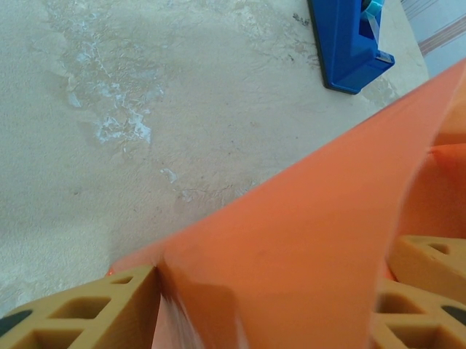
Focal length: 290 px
### how far left right up down to get on the blue tape dispenser
Report lengths in millimeters. Roughly is fine. Return JSON. Count right and down as positive.
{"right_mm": 139, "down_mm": -83}

### How far does the hand have to reach forward to get level with the blue tape dispenser, in millimeters? Roughly is fine. Return JSON.
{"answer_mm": 319}

